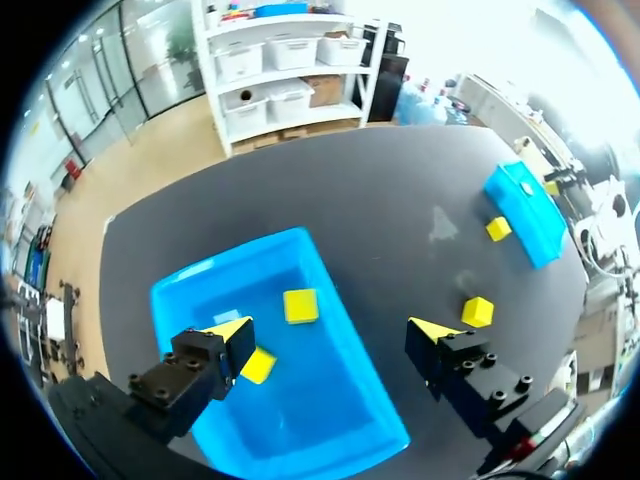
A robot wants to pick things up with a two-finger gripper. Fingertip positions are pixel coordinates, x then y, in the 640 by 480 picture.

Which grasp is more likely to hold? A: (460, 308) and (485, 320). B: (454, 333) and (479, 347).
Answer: A

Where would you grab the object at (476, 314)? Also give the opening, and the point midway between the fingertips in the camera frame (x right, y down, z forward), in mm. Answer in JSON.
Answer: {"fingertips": [[463, 340], [480, 290]], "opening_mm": 79, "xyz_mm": [194, 95, 226]}

